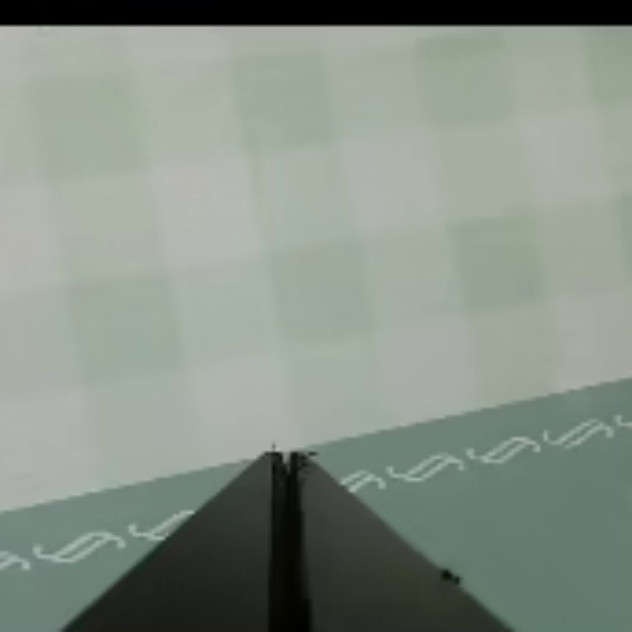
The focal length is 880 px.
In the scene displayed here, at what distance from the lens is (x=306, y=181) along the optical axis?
35.3 centimetres

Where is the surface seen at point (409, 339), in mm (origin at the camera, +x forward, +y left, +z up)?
(358, -38, -10)

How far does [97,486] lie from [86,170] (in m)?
0.118

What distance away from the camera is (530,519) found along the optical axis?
1.196 ft

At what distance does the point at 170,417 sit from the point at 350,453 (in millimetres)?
72

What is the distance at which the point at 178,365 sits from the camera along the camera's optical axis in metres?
0.335

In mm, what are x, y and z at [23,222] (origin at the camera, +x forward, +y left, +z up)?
(325, 108, 35)

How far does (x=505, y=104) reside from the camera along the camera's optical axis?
378 millimetres

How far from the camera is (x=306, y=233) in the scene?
13.84 inches

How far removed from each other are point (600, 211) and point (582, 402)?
83 millimetres

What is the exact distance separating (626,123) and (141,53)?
210 mm

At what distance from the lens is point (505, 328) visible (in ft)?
1.211

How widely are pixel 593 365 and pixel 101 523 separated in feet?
0.697

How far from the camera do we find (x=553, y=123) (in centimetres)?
38.3

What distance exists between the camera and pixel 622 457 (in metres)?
0.377

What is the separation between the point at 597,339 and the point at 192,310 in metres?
0.173

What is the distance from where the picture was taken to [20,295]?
1.058 feet

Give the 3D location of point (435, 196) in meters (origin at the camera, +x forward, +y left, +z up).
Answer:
(0.367, -0.049, 0.049)
